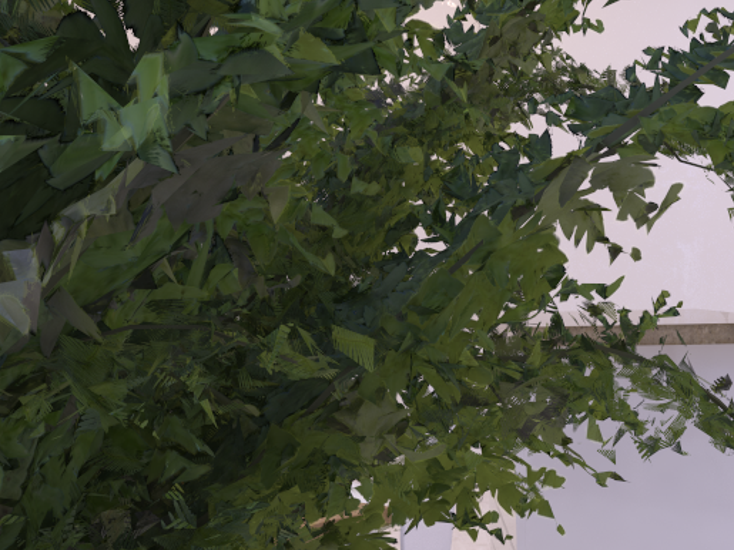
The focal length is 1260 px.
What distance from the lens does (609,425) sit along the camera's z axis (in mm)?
2889

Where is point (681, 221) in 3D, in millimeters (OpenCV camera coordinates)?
(1537, -261, 6158)

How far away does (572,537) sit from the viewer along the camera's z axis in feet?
9.48

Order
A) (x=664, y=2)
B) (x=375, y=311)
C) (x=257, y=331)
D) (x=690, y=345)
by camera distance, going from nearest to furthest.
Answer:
1. (x=375, y=311)
2. (x=257, y=331)
3. (x=690, y=345)
4. (x=664, y=2)

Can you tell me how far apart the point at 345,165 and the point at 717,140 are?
0.19 feet

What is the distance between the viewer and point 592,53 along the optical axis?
618cm

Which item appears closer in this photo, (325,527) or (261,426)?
(261,426)

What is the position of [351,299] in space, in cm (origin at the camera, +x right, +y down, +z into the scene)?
(0, 0, 21)

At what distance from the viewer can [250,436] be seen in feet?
0.67

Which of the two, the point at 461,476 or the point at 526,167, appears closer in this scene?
the point at 526,167

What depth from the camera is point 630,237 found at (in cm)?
617

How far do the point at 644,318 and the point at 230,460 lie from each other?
10cm

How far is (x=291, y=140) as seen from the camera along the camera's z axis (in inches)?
8.2

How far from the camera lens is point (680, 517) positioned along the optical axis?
288cm

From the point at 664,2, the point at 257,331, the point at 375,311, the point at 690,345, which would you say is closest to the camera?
the point at 375,311

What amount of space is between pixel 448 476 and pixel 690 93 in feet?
0.28

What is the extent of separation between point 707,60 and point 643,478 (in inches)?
109

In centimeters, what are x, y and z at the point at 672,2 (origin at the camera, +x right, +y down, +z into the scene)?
(149, -134, 616)

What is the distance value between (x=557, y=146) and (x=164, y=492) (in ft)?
19.9

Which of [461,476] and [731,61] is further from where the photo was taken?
[461,476]

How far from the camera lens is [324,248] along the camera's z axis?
0.23 meters

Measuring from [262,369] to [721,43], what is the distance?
0.10 m

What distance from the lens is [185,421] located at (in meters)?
0.20
